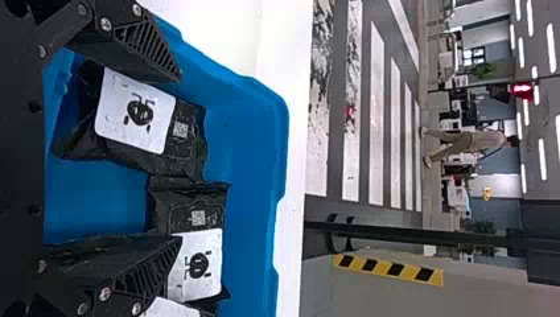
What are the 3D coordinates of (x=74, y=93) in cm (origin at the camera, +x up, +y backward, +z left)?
(4.7, -20.7, 15.3)

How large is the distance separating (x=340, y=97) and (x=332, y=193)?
875mm

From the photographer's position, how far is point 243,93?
1.003 feet

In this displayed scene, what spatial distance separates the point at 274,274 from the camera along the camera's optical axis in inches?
12.69

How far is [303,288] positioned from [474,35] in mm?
7767

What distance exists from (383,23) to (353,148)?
2243 mm

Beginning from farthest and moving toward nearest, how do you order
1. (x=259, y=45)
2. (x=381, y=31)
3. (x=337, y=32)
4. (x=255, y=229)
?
(x=381, y=31)
(x=337, y=32)
(x=259, y=45)
(x=255, y=229)

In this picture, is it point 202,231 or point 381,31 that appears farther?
point 381,31

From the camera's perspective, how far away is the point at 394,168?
4.035m

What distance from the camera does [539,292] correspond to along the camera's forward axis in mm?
1522

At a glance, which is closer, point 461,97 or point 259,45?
point 259,45

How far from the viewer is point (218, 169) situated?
35.2 cm

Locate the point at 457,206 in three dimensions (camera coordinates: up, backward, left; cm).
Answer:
(-116.3, -670.3, -408.7)

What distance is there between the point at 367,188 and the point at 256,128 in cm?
289.1

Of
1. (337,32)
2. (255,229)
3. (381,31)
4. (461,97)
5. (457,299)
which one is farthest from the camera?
(461,97)

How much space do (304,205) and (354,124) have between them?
1.220 metres

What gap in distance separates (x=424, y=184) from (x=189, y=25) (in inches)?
250.33

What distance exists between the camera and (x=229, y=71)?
0.928 ft

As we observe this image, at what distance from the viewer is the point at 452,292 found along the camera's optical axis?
5.747ft

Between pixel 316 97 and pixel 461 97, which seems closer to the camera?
pixel 316 97

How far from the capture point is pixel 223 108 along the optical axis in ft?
1.123

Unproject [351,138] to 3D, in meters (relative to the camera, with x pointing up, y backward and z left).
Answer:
(0.186, -2.749, -0.651)

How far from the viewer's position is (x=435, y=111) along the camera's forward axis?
20.310 ft
